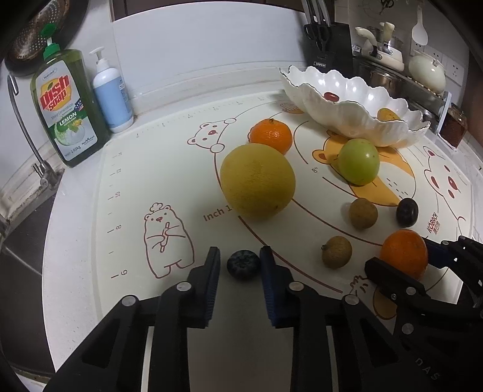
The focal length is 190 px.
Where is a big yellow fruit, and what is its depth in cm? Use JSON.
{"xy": [257, 178], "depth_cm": 11.3}
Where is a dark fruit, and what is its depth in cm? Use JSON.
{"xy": [244, 263], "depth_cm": 11.4}
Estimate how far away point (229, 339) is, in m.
0.094
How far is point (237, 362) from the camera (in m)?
0.083
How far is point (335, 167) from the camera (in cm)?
18.8
